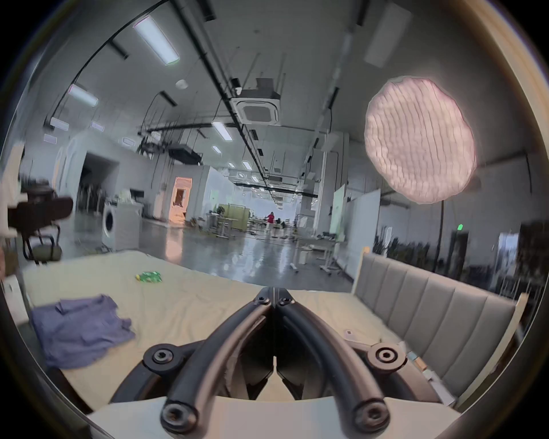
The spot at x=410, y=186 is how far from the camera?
0.90 metres.
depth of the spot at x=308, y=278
2.87 metres.
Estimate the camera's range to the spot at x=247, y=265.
3.16 metres.
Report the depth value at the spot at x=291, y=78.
3.59 metres.
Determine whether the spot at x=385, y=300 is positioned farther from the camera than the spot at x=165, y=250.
No.
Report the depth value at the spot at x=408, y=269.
0.63 metres.
